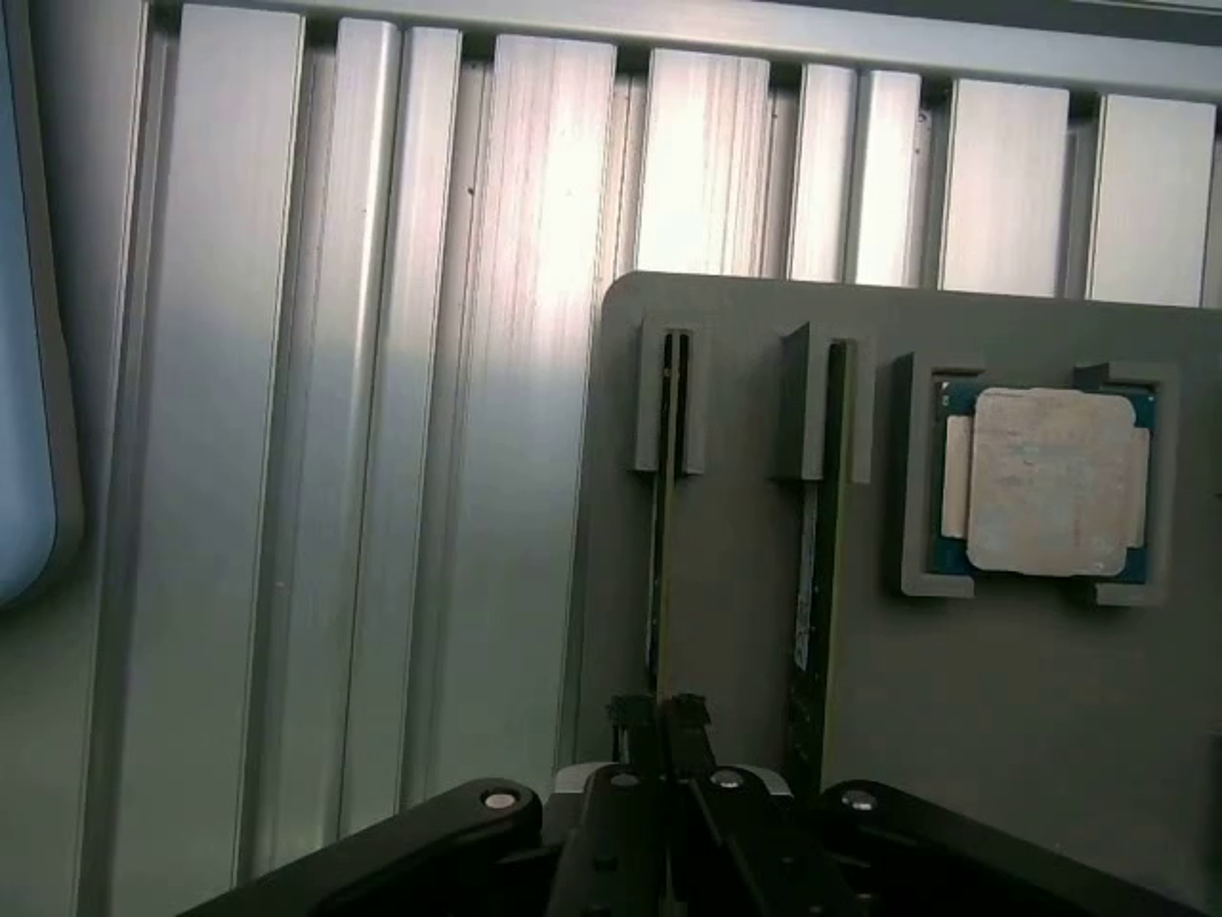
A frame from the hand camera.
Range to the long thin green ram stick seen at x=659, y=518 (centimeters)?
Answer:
18.3
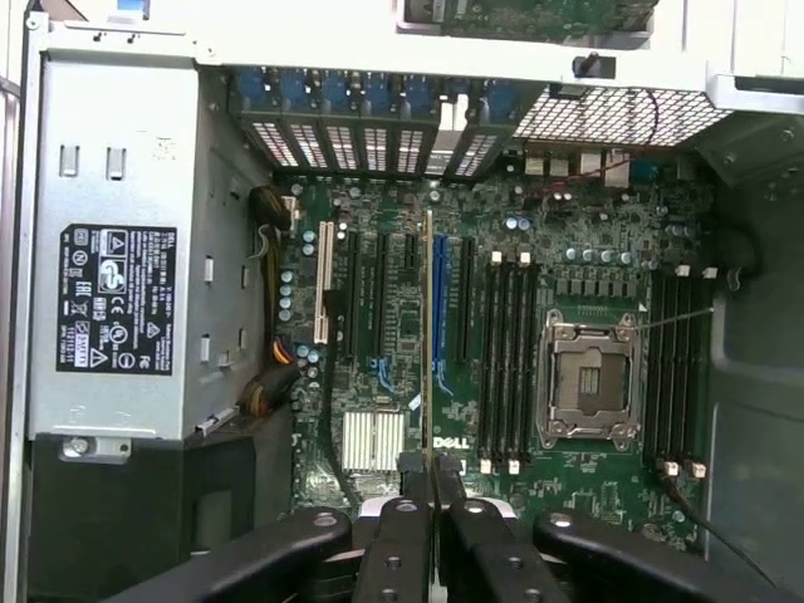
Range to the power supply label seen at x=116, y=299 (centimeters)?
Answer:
21.2
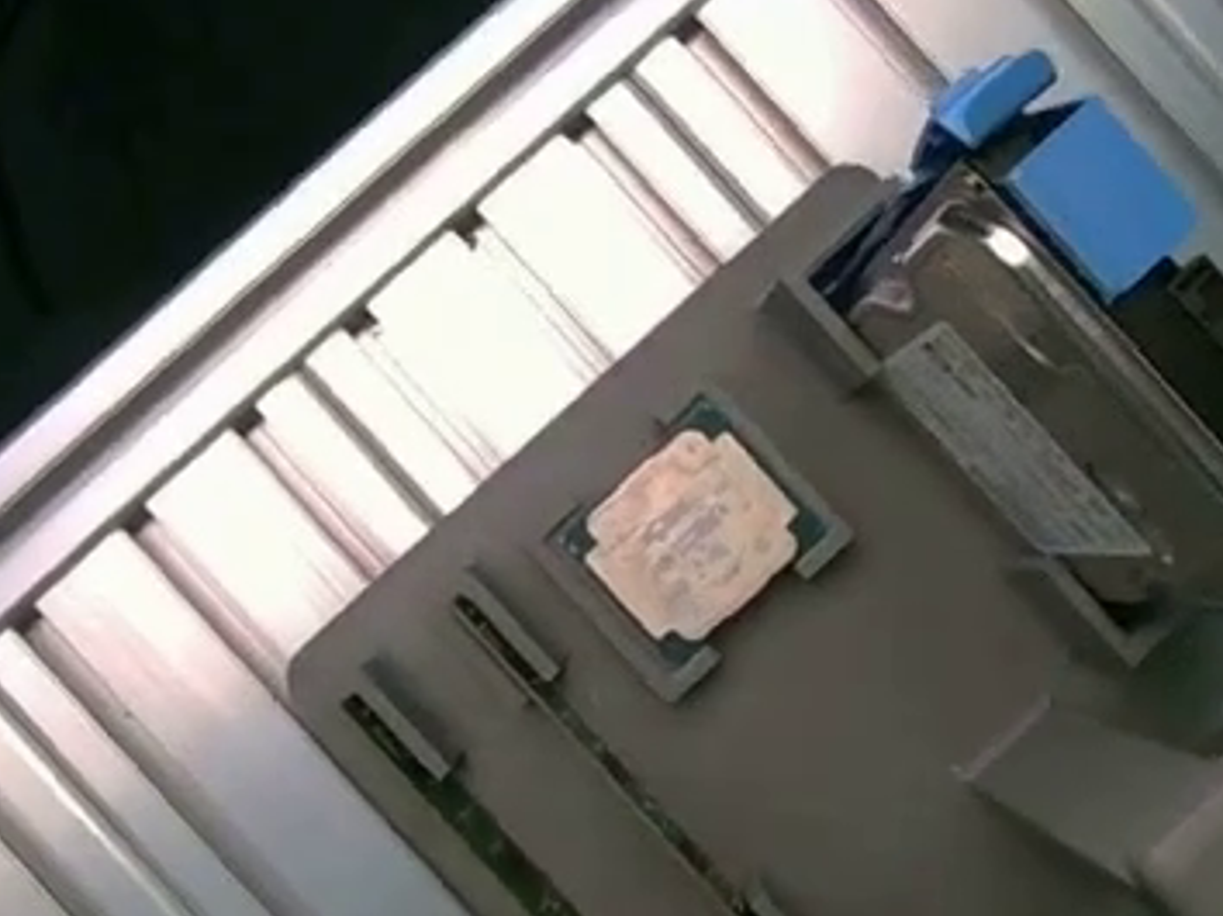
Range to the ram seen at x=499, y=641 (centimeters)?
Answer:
33.7
